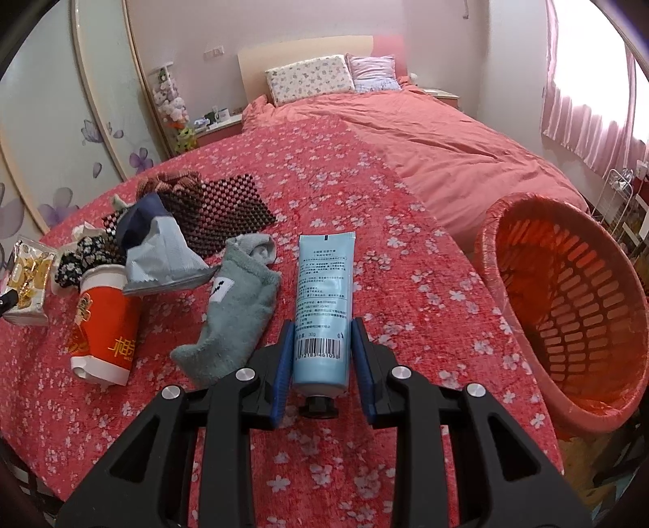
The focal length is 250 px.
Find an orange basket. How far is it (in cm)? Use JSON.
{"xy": [521, 252], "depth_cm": 25.8}
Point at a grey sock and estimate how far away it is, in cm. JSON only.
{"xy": [244, 290], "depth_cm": 13.1}
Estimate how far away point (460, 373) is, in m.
0.107
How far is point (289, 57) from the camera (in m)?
1.487
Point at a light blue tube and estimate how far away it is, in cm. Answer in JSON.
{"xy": [323, 307], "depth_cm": 10.9}
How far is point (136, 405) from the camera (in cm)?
10.7
